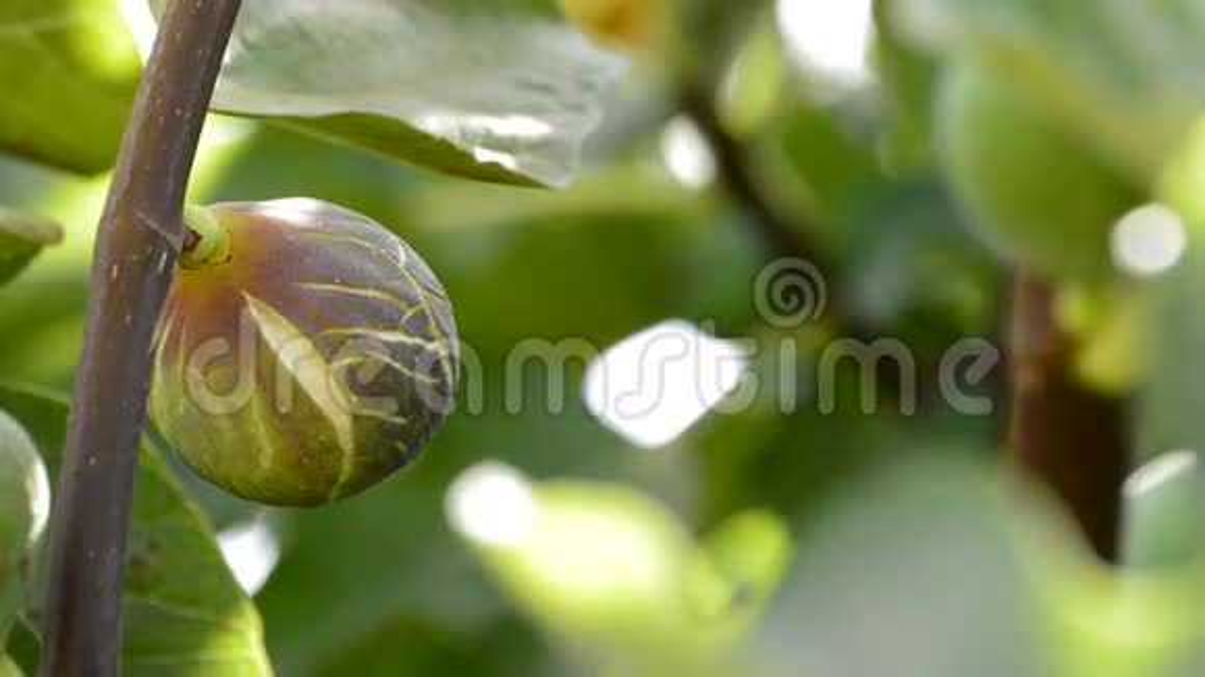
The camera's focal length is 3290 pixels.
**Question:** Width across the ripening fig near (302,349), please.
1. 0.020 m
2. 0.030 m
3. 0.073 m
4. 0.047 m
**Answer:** 4. 0.047 m

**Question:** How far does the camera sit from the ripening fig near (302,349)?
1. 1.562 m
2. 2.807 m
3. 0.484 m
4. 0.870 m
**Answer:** 3. 0.484 m

